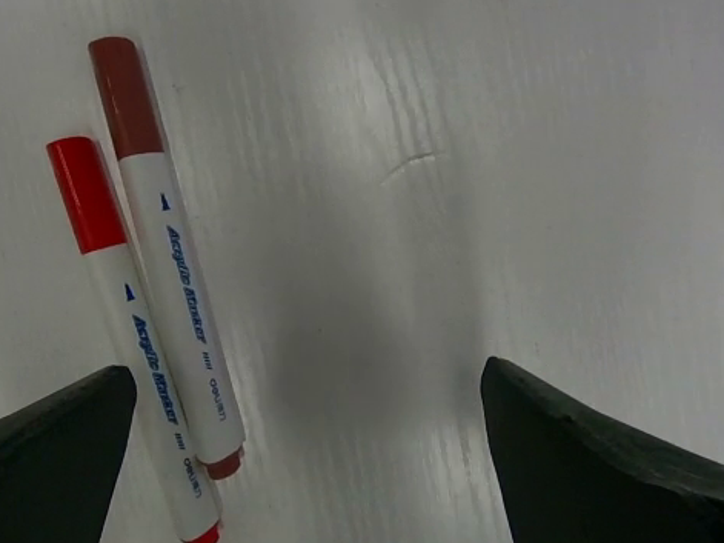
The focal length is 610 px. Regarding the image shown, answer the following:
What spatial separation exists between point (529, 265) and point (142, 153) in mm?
113

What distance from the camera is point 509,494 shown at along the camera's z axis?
129 mm

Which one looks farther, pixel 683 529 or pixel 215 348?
pixel 215 348

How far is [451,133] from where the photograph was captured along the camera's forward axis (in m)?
0.170

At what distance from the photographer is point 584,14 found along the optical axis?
0.550 feet

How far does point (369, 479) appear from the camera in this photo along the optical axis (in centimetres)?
18.1

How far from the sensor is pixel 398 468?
0.181m

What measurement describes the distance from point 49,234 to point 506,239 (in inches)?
5.12

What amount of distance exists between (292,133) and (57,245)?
0.075 m

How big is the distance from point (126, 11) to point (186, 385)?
0.345 feet

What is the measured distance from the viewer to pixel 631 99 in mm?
170

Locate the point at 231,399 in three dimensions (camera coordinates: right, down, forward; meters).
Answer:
(-0.039, 0.038, 0.176)

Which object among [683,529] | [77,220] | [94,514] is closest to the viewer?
[683,529]

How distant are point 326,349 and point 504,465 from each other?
6.3cm

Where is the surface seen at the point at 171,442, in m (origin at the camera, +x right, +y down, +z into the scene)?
(-0.057, 0.051, 0.177)

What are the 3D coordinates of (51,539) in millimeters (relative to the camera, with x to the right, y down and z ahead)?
(-54, 47, 101)

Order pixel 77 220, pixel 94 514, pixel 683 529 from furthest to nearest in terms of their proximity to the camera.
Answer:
1. pixel 77 220
2. pixel 94 514
3. pixel 683 529

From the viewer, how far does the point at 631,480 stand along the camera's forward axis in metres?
0.078

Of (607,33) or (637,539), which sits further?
(607,33)

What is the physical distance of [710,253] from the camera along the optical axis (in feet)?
0.577

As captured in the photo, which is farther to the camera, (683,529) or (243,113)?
(243,113)

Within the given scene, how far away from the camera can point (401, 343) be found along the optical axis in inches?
6.94

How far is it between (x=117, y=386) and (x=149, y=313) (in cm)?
4.2
